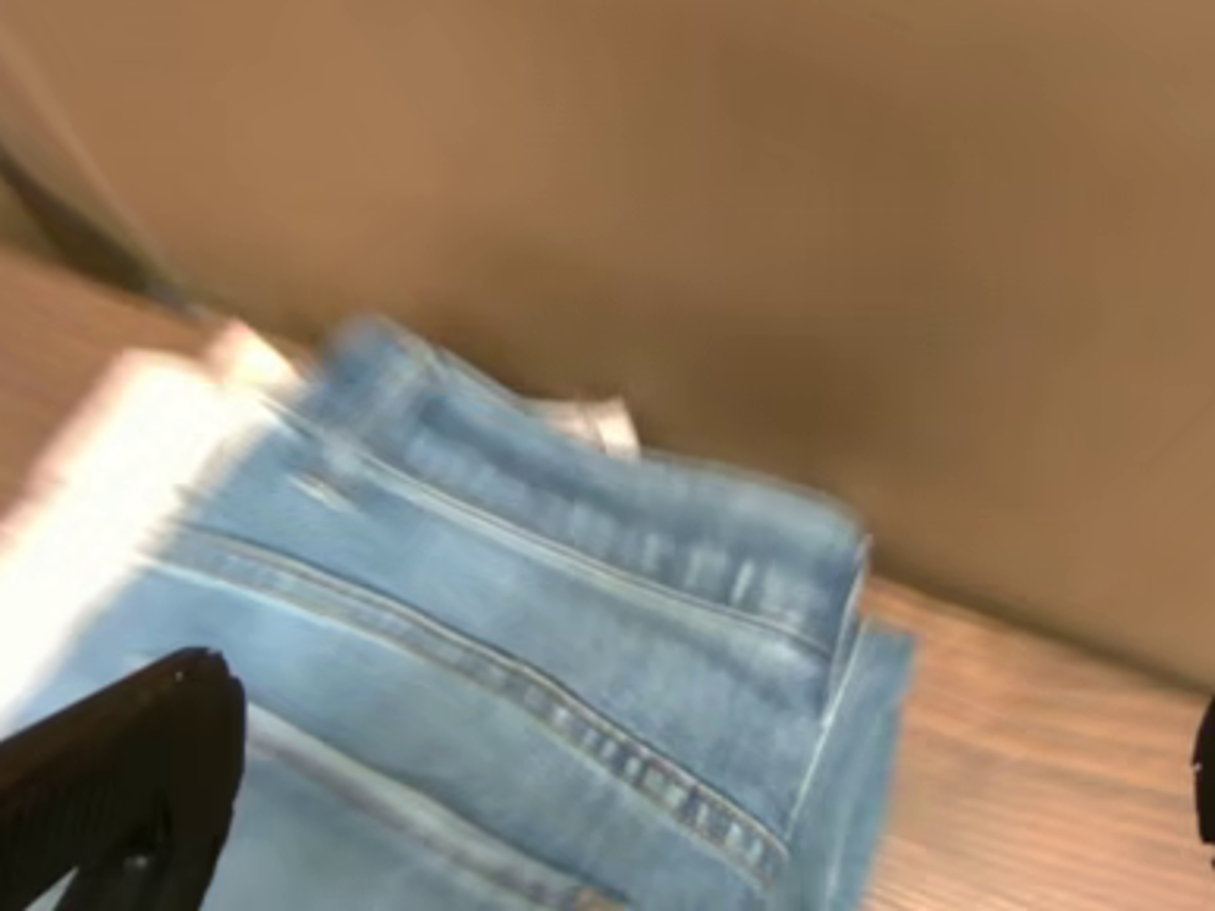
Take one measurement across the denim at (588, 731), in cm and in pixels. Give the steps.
Actual size ≈ 21.5 cm
Edges: (151, 557), (872, 844)
Size in the image = √((872 − 151)² + (844 − 557)²) = 776 px
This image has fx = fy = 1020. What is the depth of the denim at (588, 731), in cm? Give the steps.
Depth = focal length × actual size ÷ size in the image = 1020 × 21.5 ÷ 776 = 28.3 cm
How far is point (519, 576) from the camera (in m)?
0.283
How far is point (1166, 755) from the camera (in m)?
0.356
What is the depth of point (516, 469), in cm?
29.7
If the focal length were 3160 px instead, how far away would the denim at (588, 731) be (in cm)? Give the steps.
Depth = focal length × actual size ÷ size in the image = 3160 × 21.5 ÷ 776 = 87.6 cm
